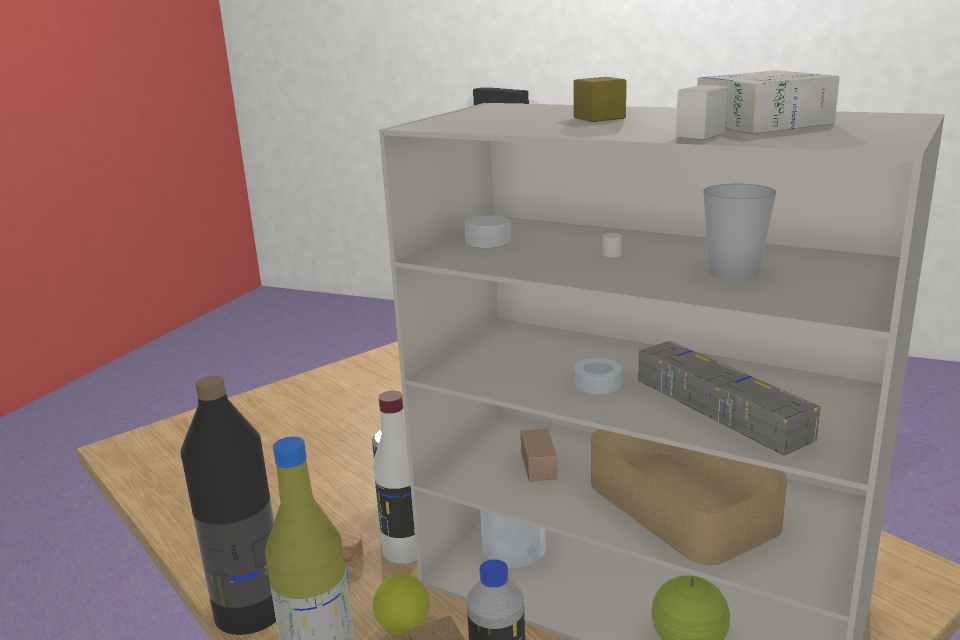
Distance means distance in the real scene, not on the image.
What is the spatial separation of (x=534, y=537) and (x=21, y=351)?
10.069 feet

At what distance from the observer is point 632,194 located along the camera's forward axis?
3.164 ft

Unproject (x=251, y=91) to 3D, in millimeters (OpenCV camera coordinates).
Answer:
(-1197, -1197, 4378)

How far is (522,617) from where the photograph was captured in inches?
34.94

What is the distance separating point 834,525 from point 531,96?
3.144 meters

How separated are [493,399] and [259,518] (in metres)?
0.307

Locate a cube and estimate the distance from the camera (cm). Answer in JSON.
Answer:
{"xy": [599, 99], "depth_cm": 82.9}

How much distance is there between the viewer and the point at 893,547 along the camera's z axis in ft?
3.561

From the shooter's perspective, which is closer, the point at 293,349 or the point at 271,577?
the point at 271,577

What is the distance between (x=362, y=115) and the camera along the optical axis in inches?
163.96

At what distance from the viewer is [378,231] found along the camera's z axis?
436.8 cm

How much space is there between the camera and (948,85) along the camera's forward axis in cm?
312.6

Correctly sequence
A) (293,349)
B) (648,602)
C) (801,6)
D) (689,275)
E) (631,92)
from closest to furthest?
(689,275) < (648,602) < (801,6) < (631,92) < (293,349)

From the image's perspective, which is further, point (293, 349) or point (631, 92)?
point (293, 349)

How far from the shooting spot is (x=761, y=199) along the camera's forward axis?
2.484 ft

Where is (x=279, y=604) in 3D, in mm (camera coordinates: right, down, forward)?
(-200, 283, 832)

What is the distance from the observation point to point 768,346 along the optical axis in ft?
3.088

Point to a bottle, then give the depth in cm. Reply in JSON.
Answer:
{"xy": [394, 482], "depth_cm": 105.6}

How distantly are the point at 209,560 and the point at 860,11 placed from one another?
3.156 m
